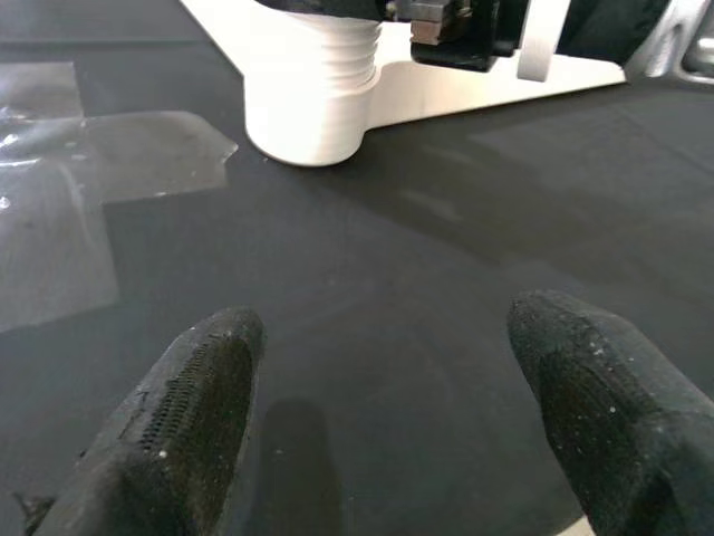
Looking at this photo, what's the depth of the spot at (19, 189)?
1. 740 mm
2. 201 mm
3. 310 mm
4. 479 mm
2
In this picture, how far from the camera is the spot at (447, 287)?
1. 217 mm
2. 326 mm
1
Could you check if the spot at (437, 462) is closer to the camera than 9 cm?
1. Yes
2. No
2
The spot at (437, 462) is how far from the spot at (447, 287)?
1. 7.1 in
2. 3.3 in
2
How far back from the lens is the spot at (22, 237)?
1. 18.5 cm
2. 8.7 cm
1
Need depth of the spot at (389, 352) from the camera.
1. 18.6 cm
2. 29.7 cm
1
